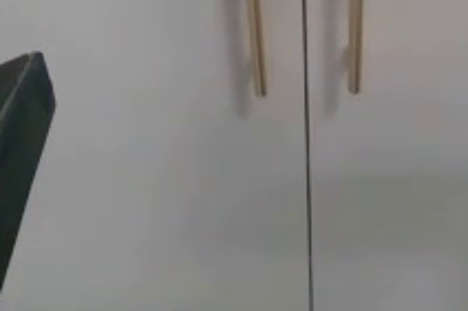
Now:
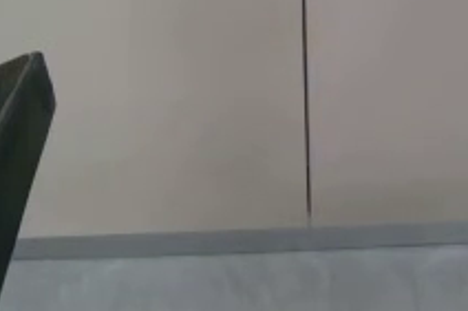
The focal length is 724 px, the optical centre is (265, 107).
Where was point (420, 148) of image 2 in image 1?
[404, 285]
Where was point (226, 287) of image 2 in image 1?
out of view
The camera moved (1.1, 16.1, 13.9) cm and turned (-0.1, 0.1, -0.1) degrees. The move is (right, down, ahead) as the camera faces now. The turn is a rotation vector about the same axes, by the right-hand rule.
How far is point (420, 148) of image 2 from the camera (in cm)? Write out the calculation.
Match in image 1: (404, 285)
Lens distortion: small
With the camera's turn undone = (404, 285) rotated by (0.1, -0.1, 0.1) degrees = (402, 284)
Shift in y = 284 - 148 = 136 px
Pixels from centre = 284 - 107 = 177 px
Depth = (focal length * move down - pixels from centre * move ahead) / shift = (724 * 16.1 - 177 * 13.9) / 136 = (11656.4 - 2460.3) / 136 = 9196.1 / 136 = 67.6 cm
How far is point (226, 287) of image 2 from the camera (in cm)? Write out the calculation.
Match in image 1: out of view, so can't triangulate
Estimated depth: about 85.1 cm
